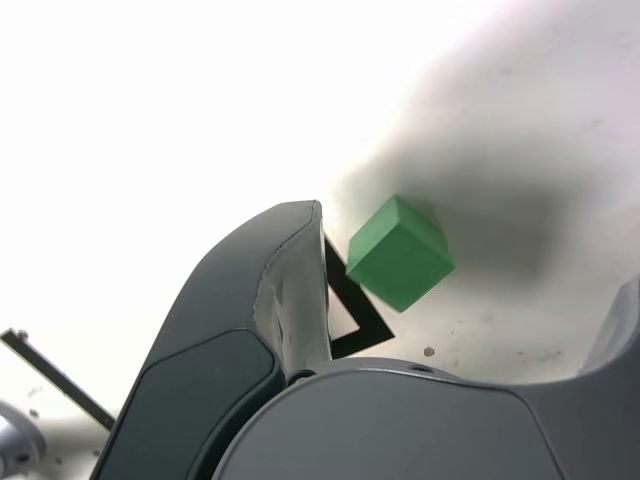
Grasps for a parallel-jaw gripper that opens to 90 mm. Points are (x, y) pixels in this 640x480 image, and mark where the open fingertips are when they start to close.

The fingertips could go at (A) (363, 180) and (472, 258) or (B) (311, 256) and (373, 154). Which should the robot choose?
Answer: A

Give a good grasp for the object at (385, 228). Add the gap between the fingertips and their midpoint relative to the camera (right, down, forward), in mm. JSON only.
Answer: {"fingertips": [[327, 241], [466, 248]], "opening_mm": 80, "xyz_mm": [46, 3, 227]}

